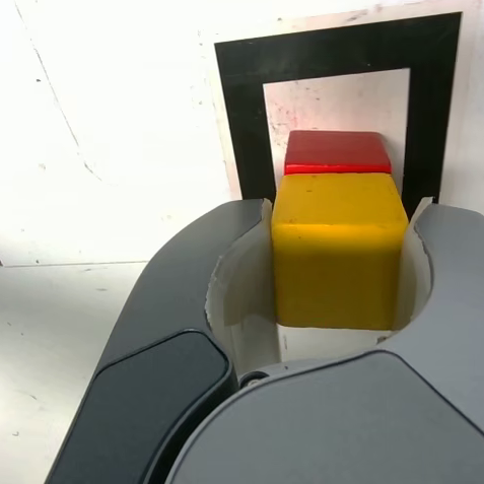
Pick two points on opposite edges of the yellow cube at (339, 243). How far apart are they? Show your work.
Actual size: about 5.3 cm
Edge pixels: (339, 174), (339, 327)
Size in the image = 327 - 174 = 153 px
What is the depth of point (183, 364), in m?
0.069
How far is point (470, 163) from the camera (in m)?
0.182
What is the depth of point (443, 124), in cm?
17.3
